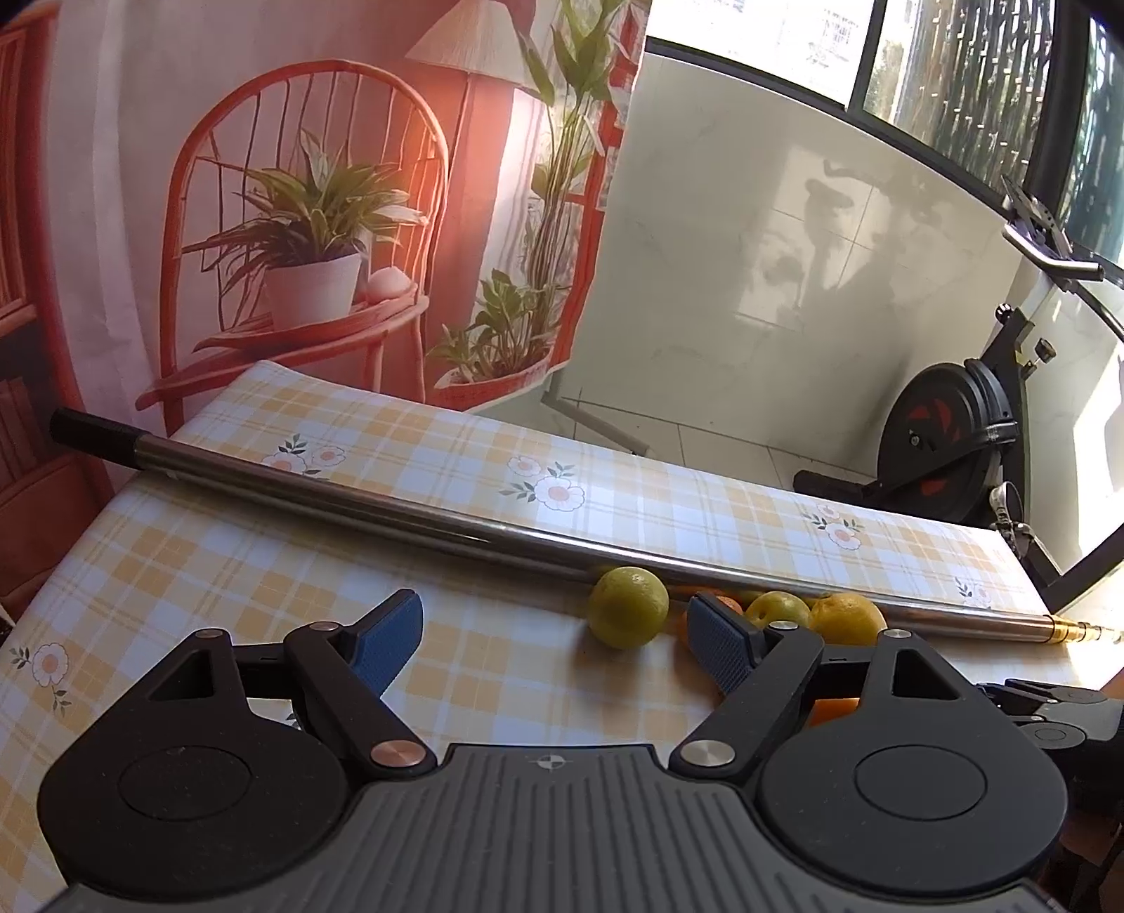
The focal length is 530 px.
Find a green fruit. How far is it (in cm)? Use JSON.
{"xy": [626, 609], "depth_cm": 27.7}
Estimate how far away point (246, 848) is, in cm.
3.8
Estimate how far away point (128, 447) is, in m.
0.303
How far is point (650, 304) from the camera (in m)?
1.294
